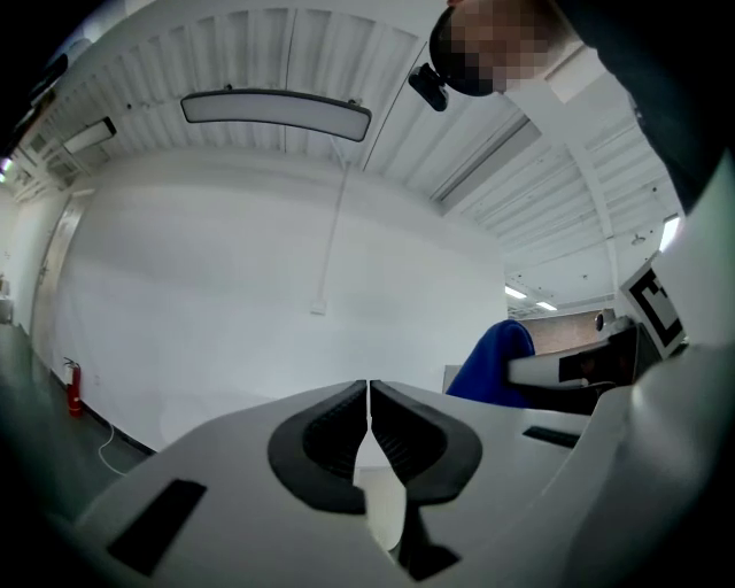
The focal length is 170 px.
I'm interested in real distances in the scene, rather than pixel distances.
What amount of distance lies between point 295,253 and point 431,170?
1.352 m

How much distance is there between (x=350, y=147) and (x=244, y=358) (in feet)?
5.679

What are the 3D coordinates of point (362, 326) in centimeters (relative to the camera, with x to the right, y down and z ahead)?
(-3.2, 19.7, 111.6)

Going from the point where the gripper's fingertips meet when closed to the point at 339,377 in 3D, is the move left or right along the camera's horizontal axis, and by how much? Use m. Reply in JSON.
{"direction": "left", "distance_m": 0.180}

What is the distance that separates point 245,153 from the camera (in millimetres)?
1054

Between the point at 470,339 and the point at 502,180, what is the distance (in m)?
1.495

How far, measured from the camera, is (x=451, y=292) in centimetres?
142.6

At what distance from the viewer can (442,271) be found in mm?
1433

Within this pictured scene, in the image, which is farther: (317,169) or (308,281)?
(317,169)

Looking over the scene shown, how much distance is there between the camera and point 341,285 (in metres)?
1.124

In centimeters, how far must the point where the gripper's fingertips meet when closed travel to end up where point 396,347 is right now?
111.3

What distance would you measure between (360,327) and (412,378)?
538mm

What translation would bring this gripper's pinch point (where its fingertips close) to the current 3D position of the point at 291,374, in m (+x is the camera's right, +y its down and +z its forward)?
(-0.454, 0.408, 0.812)

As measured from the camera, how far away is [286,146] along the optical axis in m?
1.150

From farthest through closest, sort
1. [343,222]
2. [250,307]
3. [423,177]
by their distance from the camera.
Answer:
[423,177] → [343,222] → [250,307]

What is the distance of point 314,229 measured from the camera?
113.1 centimetres

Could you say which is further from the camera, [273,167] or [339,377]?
[273,167]

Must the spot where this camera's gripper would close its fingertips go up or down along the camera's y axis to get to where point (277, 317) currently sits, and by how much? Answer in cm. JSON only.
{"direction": "down", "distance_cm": 7.1}

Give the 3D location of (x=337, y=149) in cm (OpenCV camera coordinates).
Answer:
(-24.7, -120.4, 116.3)

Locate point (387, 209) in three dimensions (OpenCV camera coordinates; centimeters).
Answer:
(17.1, -73.5, 136.8)

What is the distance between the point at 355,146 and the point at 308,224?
0.800 metres

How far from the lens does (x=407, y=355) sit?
3.864ft

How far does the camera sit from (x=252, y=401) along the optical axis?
2.667 feet

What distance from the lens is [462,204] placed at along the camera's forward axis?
1382 millimetres

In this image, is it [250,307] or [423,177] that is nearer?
[250,307]

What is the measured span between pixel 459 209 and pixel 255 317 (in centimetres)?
189.7

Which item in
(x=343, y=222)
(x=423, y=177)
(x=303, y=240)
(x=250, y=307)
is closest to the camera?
(x=250, y=307)
